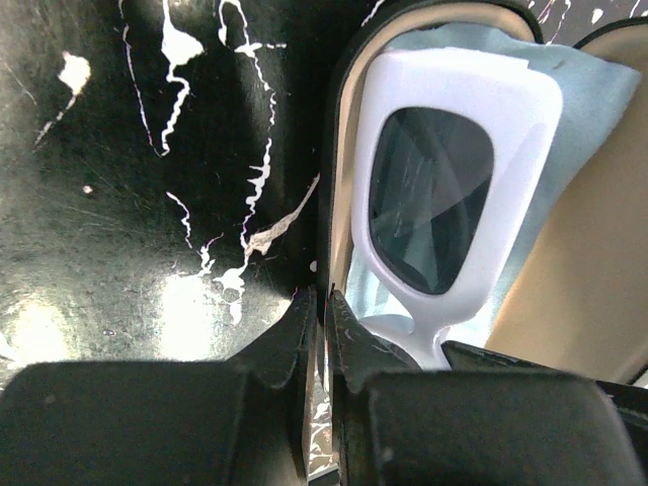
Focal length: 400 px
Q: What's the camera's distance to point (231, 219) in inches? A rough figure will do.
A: Roughly 5 inches.
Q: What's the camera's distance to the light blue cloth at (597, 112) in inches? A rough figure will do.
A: Roughly 4 inches.
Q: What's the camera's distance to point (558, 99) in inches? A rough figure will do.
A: Roughly 3 inches.
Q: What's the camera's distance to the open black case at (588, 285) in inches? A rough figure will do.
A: Roughly 5 inches.
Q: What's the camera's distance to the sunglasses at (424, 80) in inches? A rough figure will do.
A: Roughly 3 inches.
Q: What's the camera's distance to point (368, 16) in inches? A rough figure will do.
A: Roughly 4 inches.
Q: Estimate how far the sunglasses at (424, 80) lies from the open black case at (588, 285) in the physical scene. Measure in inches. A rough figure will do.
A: Roughly 3 inches.
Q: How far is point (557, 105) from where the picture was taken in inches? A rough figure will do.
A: Roughly 3 inches.
